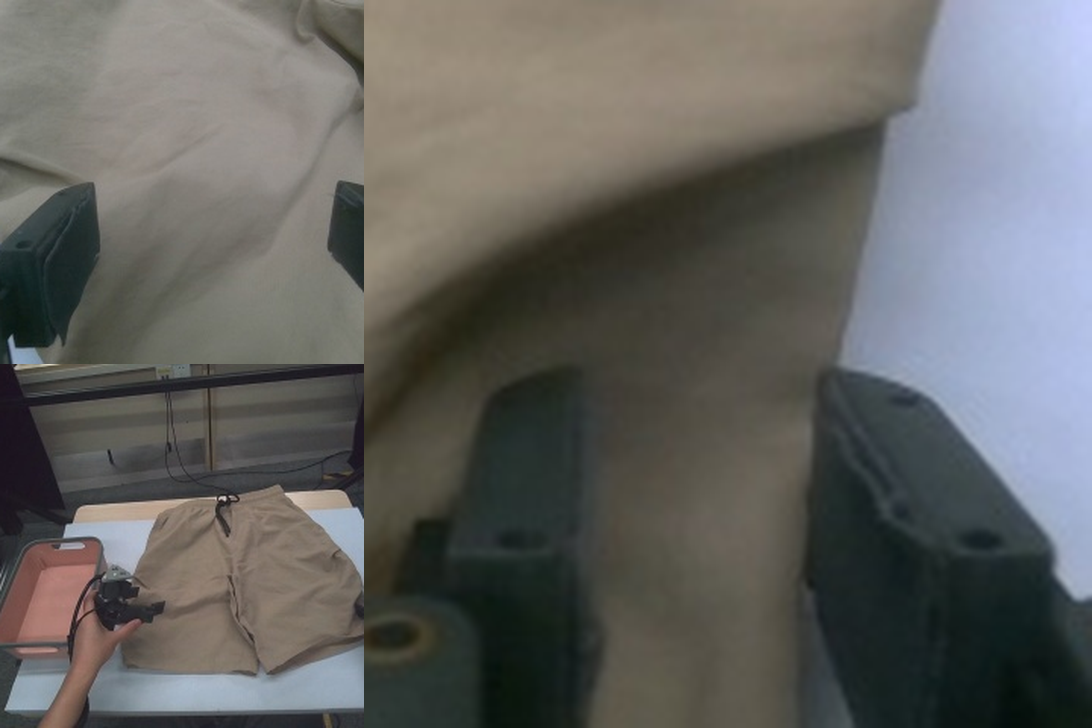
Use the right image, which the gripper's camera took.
The nearer to the camera, of the surface at column 468, row 201 and the surface at column 1003, row 322, is the surface at column 468, row 201.
The straight-line distance between the surface at column 468, row 201 and the surface at column 702, row 496 is 3.7 cm.
The surface at column 1064, row 94 is at a depth of 15.7 cm.
